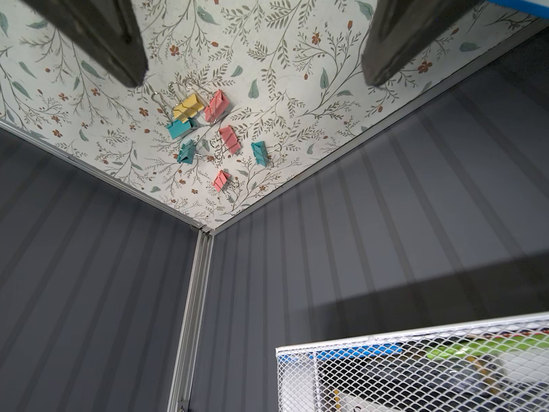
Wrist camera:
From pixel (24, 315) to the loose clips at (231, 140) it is 48.9 cm.
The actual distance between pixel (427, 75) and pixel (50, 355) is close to 80.2 cm.
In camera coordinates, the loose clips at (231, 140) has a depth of 44.7 cm.
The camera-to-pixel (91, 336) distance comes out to 45.3 cm.
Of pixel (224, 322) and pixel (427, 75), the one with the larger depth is pixel (224, 322).
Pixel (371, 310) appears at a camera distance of 35.9 cm.
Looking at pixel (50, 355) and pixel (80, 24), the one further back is pixel (50, 355).
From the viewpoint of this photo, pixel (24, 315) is 39.1 cm away.
